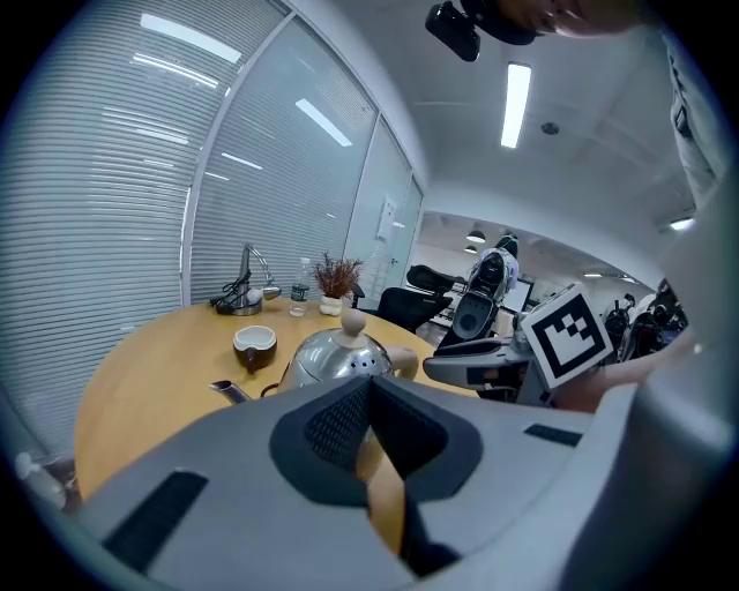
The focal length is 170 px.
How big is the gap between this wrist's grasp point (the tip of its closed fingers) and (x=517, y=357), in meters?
0.131

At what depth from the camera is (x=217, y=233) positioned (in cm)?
59.7

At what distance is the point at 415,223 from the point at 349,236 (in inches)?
80.36

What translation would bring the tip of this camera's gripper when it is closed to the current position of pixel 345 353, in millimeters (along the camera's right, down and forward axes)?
(-29, 0, 39)

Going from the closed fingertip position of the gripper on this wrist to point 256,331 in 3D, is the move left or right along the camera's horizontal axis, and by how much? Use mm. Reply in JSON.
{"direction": "left", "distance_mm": 278}

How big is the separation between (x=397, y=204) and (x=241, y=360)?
2301 mm

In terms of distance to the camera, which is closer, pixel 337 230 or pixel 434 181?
pixel 337 230

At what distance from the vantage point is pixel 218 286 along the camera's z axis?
67.0cm

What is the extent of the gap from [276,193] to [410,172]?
213.2 centimetres

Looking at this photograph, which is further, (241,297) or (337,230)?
(337,230)

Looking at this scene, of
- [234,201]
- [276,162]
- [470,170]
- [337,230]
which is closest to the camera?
[234,201]

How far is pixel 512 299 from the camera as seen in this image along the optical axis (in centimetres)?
185.1

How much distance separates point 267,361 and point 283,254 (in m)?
0.754

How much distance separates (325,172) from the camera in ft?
3.229

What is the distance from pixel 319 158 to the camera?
903mm

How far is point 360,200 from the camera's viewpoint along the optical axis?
1402 mm

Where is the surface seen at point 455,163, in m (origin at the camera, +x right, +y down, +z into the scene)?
(1.669, -2.537, 2.714)

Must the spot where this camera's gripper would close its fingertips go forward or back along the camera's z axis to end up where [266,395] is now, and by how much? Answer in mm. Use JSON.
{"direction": "forward", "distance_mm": 166}

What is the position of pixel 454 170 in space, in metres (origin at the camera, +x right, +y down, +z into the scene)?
(1.639, -2.390, 2.756)

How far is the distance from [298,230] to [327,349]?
3.316 feet

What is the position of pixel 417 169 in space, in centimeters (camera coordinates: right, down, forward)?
(72.8, -189.6, 226.6)

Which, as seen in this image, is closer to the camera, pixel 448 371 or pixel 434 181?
pixel 448 371

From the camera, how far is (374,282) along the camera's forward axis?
2155mm

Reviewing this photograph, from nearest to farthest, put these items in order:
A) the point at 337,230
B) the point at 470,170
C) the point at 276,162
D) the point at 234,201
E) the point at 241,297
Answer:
the point at 241,297 → the point at 234,201 → the point at 276,162 → the point at 337,230 → the point at 470,170

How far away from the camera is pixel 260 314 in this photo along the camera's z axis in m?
0.584

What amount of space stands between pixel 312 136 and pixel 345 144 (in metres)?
0.328

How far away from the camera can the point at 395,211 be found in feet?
6.883
